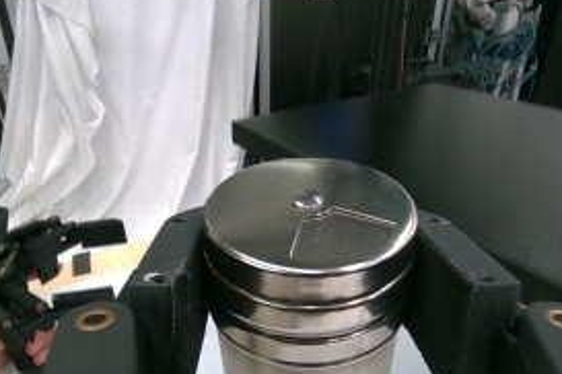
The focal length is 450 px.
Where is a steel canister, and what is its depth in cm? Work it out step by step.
Pixel: (307, 218)
Endpoints: (213, 311), (400, 311)
Span in pixels = 400 - 213 = 187 px
True span ~ 3.5 cm
Distance = focal length * true span / span in pixels = 450 * 3.5 / 187 = 8.4 cm
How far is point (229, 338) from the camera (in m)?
0.085
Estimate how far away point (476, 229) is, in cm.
16.5
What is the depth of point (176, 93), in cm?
172.0
